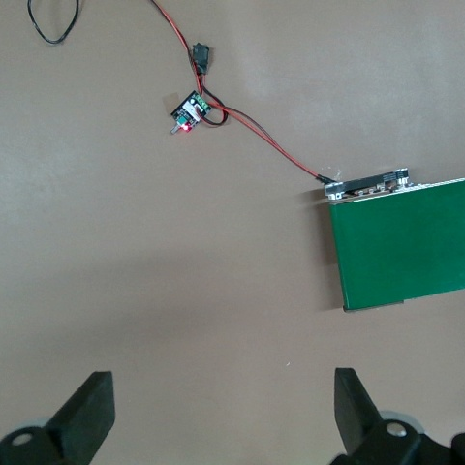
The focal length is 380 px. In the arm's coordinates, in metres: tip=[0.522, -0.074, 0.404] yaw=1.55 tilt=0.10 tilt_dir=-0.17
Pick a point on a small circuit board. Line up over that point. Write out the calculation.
Small circuit board: at (190, 111)
Where the gripper would land: (247, 226)
Offset right in the picture ~ -0.079 m
Offset up in the picture ~ 0.168 m
Picture right, in the arm's axes = (cos(yaw), sin(yaw)) = (cos(1.55), sin(1.55)) = (0.021, 1.000)
Picture up, in the arm's axes = (-sin(yaw), cos(yaw)) = (-1.000, 0.021)
Move = offset right * picture right + offset up * picture up = -0.079 * (0.021, 1.000) + 0.168 * (-1.000, 0.021) = (-0.170, -0.075) m
New position = tip + move = (0.522, -0.074) + (-0.170, -0.075) = (0.352, -0.149) m
Length of the move = sqrt((-0.170)**2 + (-0.075)**2) = 0.186 m
Lined up already (within 0.02 m)? 0.186 >= 0.02, so no
